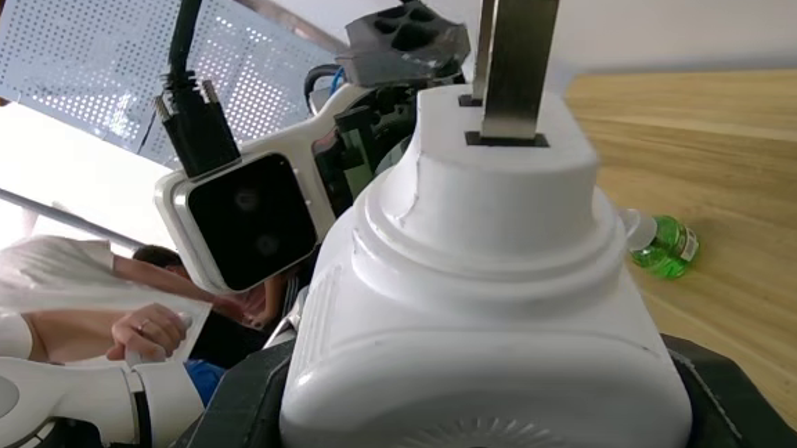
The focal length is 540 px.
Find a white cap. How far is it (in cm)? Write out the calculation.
Pixel: (638, 224)
Edges: (636, 210), (644, 246)
Size in pixels = √((644 − 636)² + (246 − 210)²) = 37 px
Actual size ≈ 3.0 cm
Depth = focal length × actual size / size in pixels = 540 × 3.0 / 37 = 43.8 cm
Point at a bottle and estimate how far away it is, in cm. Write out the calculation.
Pixel: (663, 246)
Edges: (641, 268), (667, 216)
Size in pixels = √((667 − 641)² + (268 − 216)²) = 58 px
Actual size ≈ 4.7 cm
Depth = focal length × actual size / size in pixels = 540 × 4.7 / 58 = 43.8 cm
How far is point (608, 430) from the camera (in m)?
0.070
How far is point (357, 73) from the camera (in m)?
0.208
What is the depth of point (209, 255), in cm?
18.6
